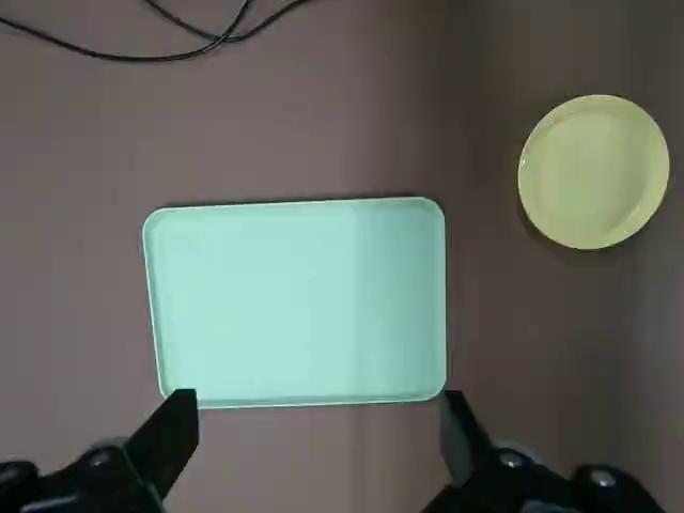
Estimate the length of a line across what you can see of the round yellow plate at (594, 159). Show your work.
Actual size ~ 18.5 cm
Opposite edges: (593, 95), (593, 248)
Apparent size = 248 - 95 = 153 px
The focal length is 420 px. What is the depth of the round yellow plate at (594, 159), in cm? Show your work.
Depth = focal length * actual size / apparent size = 420 * 18.5 / 153 = 50.8 cm
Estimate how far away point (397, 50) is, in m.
0.503
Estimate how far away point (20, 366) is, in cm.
55.3
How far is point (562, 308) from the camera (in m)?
0.544
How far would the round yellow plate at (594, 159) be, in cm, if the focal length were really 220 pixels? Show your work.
Depth = focal length * actual size / apparent size = 220 * 18.5 / 153 = 26.6 cm
